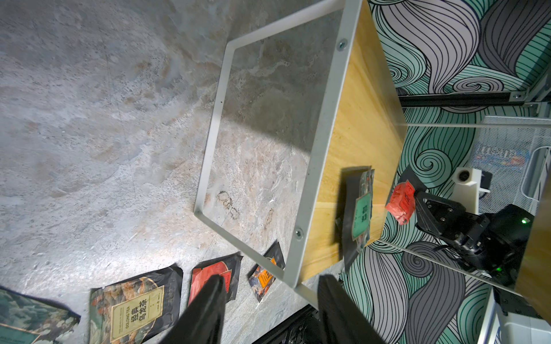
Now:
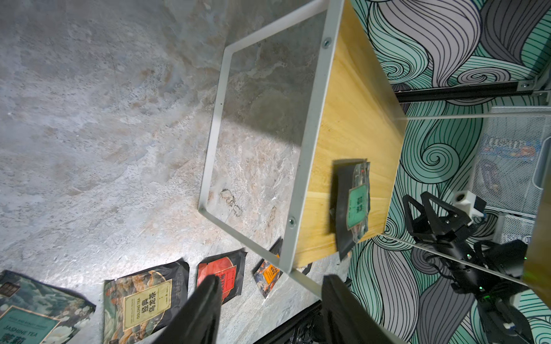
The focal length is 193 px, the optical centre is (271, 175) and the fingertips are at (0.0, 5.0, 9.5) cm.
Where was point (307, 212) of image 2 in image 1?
[315, 223]
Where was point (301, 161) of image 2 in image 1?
[311, 169]
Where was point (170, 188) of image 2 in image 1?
[165, 190]
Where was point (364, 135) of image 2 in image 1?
[370, 142]
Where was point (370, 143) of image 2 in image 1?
[375, 149]
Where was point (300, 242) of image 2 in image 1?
[307, 255]
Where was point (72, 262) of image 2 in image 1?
[54, 270]
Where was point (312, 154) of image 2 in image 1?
[323, 162]
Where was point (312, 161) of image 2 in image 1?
[322, 170]
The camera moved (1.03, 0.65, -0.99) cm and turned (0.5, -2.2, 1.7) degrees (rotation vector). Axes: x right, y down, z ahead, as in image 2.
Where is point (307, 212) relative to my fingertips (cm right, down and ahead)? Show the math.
Match in image 1: (315, 223)
Lens distortion: small
Without the rotation = (315, 223) rotated by (-0.5, 2.2, -1.7) degrees = (324, 224)
Shift in x = 324 - 307 = 17 px
Pixels from centre = 324 - 271 = 53 px
Depth = (focal length · move right - pixels from centre · move ahead) / shift = (193 · 1.03 - 53 · (-0.99)) / 17 = (198.79 - (-52.47)) / 17 = 251.26 / 17 = 14.8 cm
Right of the camera ≈ 2.7 cm
Down from the camera ≈ 2.7 cm
Offset = (right, down, depth) - fingertips = (2.7, 2.7, 14.8) - (0.0, 5.0, 9.5) = (2.7, -2.3, 5.3) cm
Is that point where the fingertips would close? no
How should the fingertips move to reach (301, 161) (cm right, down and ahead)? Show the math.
Match in image 1: (311, 169)
Lens distortion: small
Without the rotation = (311, 169) rotated by (-0.5, 2.2, -1.7) degrees = (319, 169)
Shift in x = 319 - 301 = 18 px
Pixels from centre = 319 - 271 = 48 px
Depth = (focal length · move right - pixels from centre · move ahead) / shift = (193 · 1.03 - 48 · (-0.99)) / 18 = (198.79 - (-47.52)) / 18 = 246.31 / 18 = 13.7 cm
Right of the camera = (x - centre x) · depth / focal length = (301 - 271) · 13.7 / 193 = 2.1 cm
Down from the camera = (y - centre y) · depth / focal length = (161 - 175) · 13.7 / 193 = -1.0 cm
Offset = (right, down, depth) - fingertips = (2.1, -1.0, 13.7) - (0.0, 5.0, 9.5) = (2.1, -6.0, 4.2) cm
Is that point where the fingertips would close? no
